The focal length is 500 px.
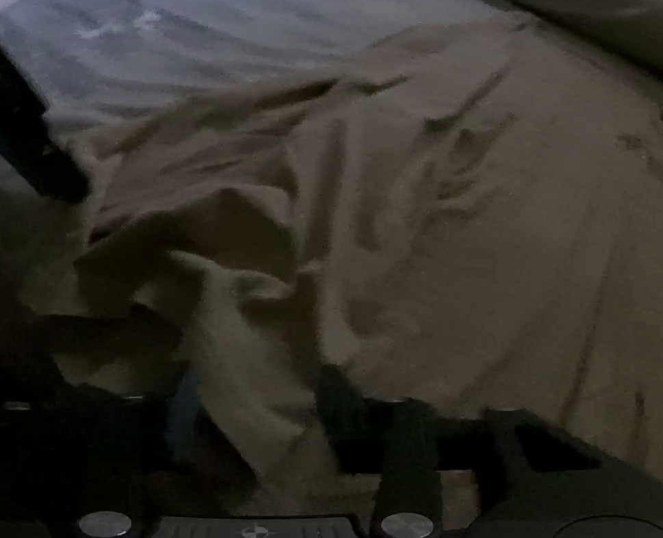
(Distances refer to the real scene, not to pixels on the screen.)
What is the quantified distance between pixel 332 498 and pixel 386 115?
26.6cm

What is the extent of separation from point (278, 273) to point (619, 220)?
0.27 m

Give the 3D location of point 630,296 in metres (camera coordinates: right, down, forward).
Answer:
(0.193, 0.019, 0.287)

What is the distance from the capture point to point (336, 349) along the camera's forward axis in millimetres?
221

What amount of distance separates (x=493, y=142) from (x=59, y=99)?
34.3 cm

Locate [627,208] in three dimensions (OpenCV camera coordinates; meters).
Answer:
(0.236, -0.044, 0.352)

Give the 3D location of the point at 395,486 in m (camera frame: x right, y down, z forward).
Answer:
(0.010, 0.030, 0.066)

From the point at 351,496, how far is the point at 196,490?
0.202 ft

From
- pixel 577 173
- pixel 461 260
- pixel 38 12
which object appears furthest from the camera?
pixel 38 12

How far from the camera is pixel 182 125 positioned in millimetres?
334

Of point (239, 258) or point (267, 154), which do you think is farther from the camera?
point (267, 154)

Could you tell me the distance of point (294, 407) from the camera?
203mm

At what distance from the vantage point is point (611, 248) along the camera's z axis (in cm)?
31.6

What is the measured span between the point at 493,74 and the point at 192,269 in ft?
1.31

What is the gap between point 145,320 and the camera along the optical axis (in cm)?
22.6

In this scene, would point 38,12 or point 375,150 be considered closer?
point 375,150

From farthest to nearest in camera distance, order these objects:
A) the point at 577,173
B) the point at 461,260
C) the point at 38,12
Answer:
the point at 38,12 → the point at 577,173 → the point at 461,260

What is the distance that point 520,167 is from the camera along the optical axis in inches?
14.24

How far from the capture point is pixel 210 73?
394mm

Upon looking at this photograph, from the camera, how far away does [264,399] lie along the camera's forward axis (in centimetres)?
19.9

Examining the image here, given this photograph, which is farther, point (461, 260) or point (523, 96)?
point (523, 96)

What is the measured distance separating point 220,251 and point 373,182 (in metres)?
0.11

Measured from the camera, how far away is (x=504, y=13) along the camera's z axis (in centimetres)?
65.3
